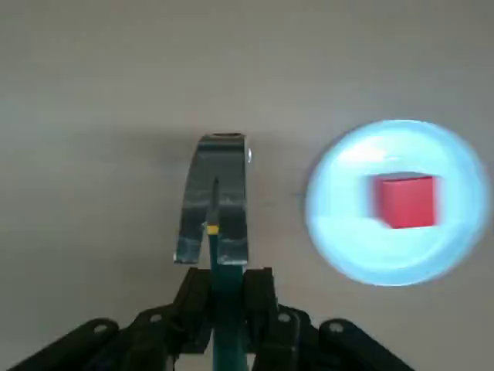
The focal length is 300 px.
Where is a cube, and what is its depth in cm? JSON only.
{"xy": [406, 200], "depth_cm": 28.7}
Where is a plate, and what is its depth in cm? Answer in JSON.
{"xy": [347, 247], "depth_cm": 34.2}
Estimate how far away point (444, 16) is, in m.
0.31
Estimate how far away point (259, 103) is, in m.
0.33
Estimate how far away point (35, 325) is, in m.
0.39
